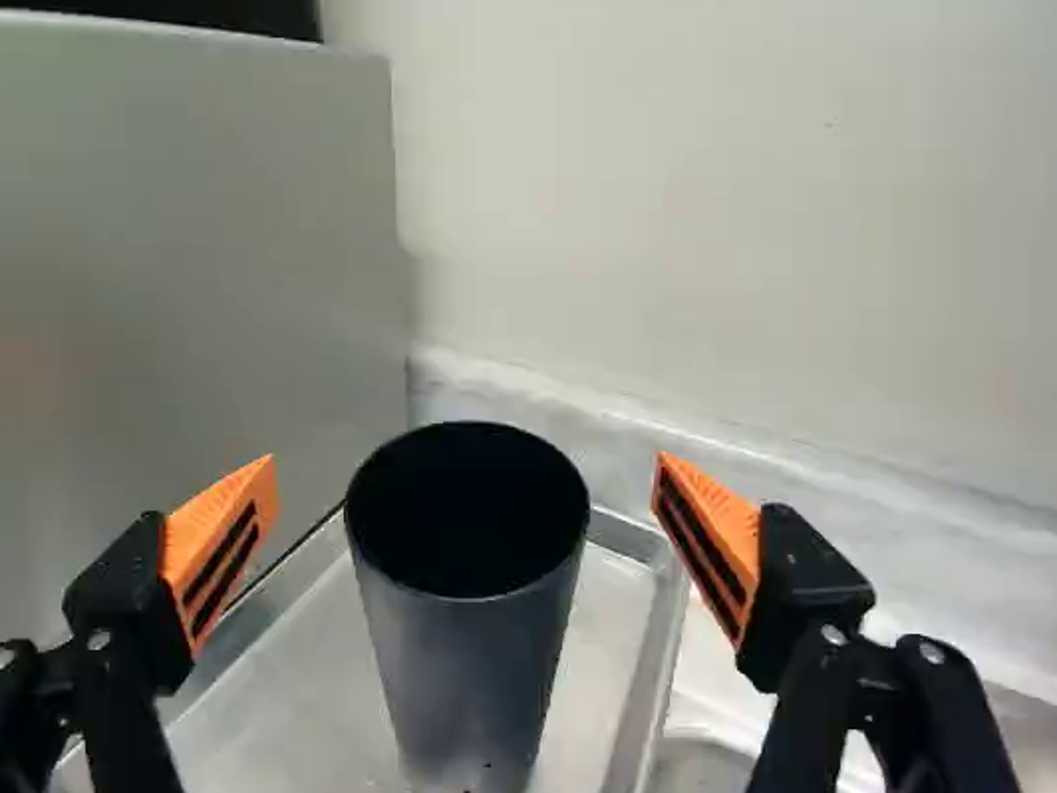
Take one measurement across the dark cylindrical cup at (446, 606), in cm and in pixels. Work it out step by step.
Real size: about 16.4 cm
Endpoints: (409, 782), (486, 424)
Size in pixels = sqrt((486 - 409)^2 + (782 - 424)^2) = 366 px
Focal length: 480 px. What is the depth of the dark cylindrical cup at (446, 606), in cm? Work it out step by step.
Depth = focal length * real size / size in pixels = 480 * 16.4 / 366 = 21.5 cm
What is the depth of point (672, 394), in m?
0.35
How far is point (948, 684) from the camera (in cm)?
9.1
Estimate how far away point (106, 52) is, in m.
0.17
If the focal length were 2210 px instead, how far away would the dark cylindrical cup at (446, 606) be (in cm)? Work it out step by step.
Depth = focal length * real size / size in pixels = 2210 * 16.4 / 366 = 99.0 cm
